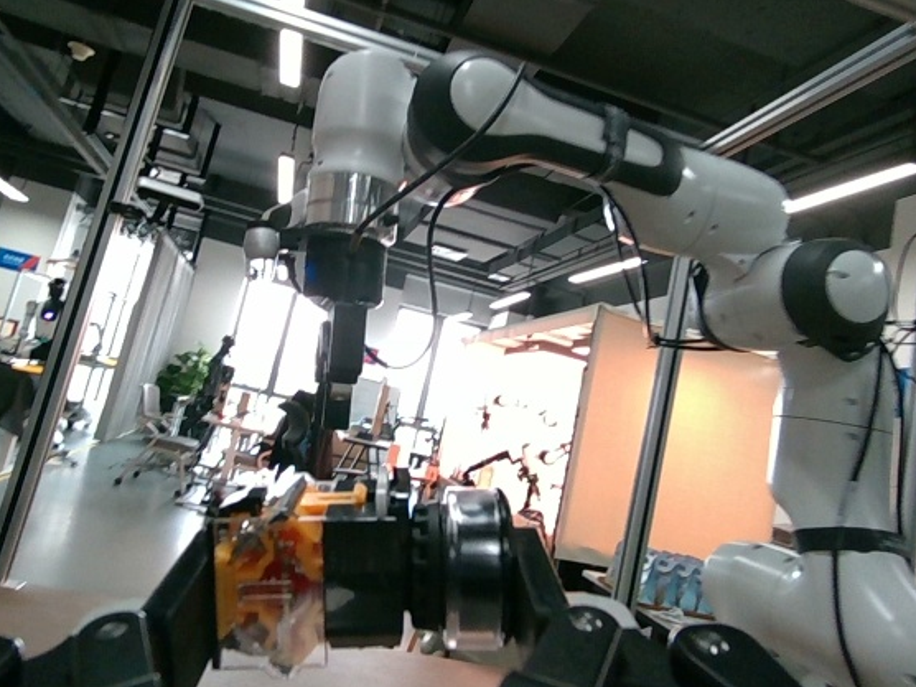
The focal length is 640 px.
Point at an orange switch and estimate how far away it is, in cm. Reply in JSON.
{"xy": [272, 567], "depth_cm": 13.6}
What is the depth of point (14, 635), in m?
0.927
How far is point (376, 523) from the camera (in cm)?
14.1
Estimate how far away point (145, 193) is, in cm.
115.8
